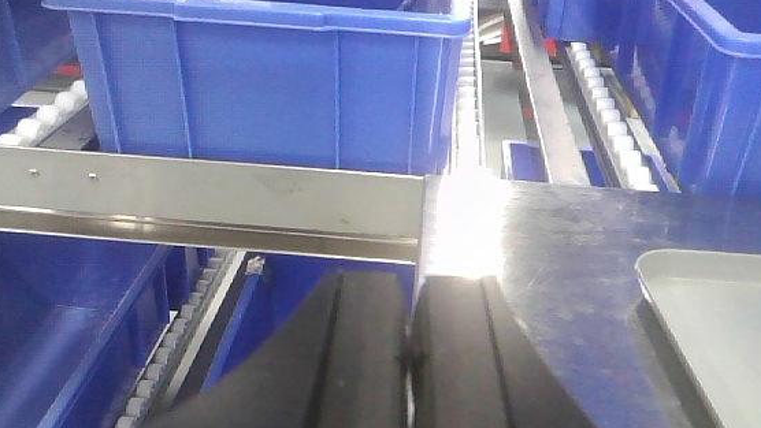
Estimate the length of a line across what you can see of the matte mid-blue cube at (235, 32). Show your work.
Actual size ≈ 31.3 cm
Opposite edges: (72, 20), (458, 49)
Apparent size = √((458 - 72)² + (49 - 20)²) = 387 px
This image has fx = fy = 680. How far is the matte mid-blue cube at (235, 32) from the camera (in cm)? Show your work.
Distance = focal length × actual size / apparent size = 680 × 31.3 / 387 = 55.0 cm
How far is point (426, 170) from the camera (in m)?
0.605
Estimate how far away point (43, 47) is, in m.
0.779
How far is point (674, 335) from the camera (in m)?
0.364
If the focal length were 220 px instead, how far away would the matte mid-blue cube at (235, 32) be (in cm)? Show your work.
Distance = focal length × actual size / apparent size = 220 × 31.3 / 387 = 17.8 cm
